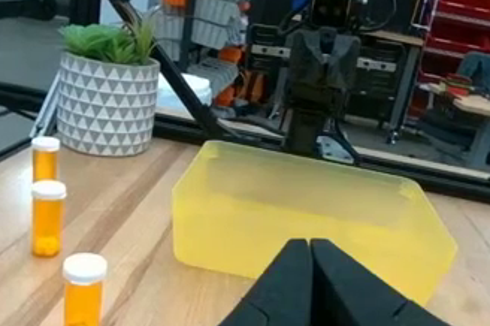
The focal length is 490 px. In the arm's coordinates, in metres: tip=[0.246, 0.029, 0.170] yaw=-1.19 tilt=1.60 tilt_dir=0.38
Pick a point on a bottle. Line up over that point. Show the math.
Bottle: at (50, 192)
Where the gripper would land: below the picture
Error right in the picture ≈ -0.162 m
Error up in the picture ≈ 0.265 m
Picture right, in the arm's axes = (cos(yaw), sin(yaw)) = (cos(-1.19), sin(-1.19)) = (0.372, -0.928)
Picture up, in the arm's axes = (-sin(yaw), cos(yaw)) = (0.928, 0.372)
Move = error right × picture right + error up × picture up = -0.162 × (0.372, -0.928) + 0.265 × (0.928, 0.372) = (0.186, 0.249) m
Target = tip + move = (0.246, 0.029) + (0.186, 0.249) = (0.432, 0.278) m
Distance to move = √(0.186² + 0.249²) = 0.311 m
Lined up already (within 0.02 m)? 0.311 ≥ 0.02, so no
